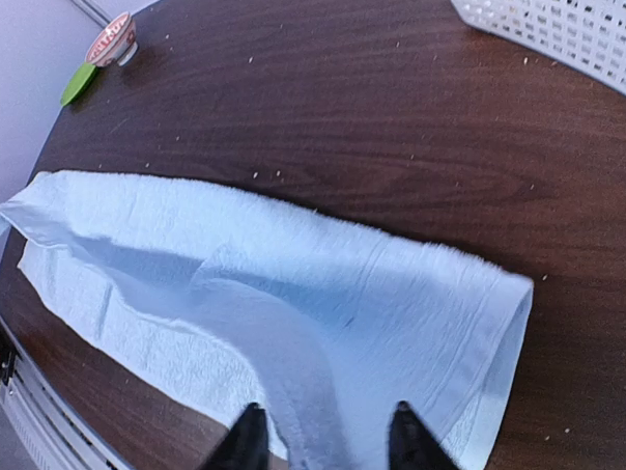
Q1. Find how much deeper the spot at [179, 47] is than the spot at [224, 211] in this image.
A1. It's 16.4 cm deeper.

Q2. depth of the spot at [443, 398]
A2. It's roughly 16.3 cm from the lens.

Q3. Tell me if the spot at [96, 336] is beyond 20 cm from the camera. Yes or no?
A3. yes

